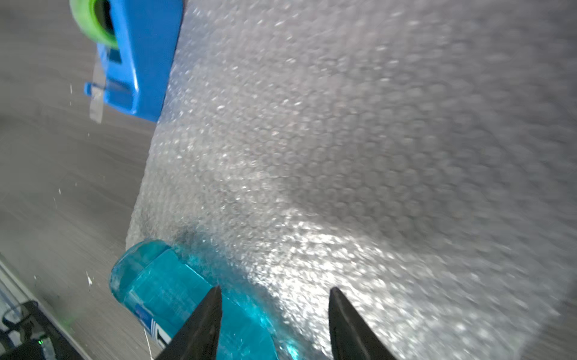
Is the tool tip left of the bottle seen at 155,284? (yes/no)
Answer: No.
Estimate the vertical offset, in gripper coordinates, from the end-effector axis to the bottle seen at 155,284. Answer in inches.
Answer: Down: 2.3 in.
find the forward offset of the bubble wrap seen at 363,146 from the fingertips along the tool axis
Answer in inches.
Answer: 2.5 in.
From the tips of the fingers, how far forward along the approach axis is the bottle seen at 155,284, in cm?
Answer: 5.1 cm.
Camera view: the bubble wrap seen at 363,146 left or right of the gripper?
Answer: Right.
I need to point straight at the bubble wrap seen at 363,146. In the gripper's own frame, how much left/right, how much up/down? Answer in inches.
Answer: Right: 2.1 in / up: 1.9 in.
